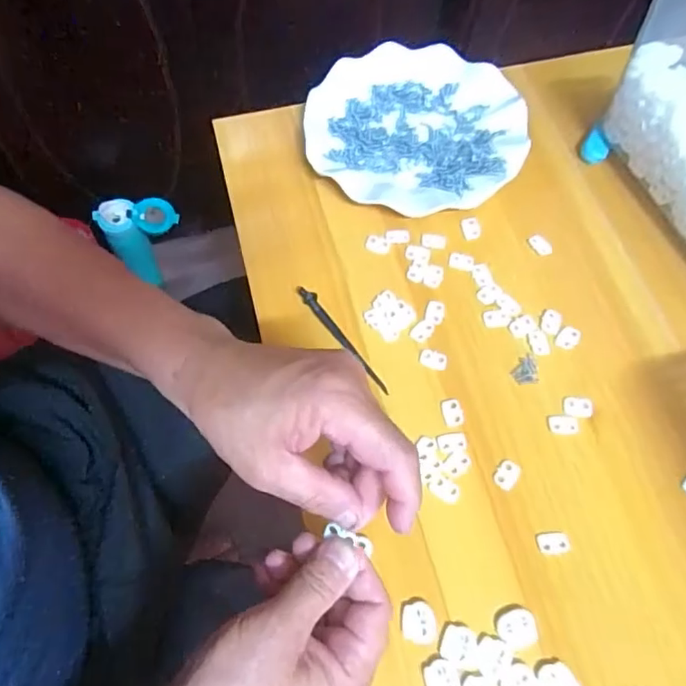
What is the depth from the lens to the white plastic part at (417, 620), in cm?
33.8
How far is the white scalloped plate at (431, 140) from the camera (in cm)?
47.7
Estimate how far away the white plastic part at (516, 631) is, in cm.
33.3
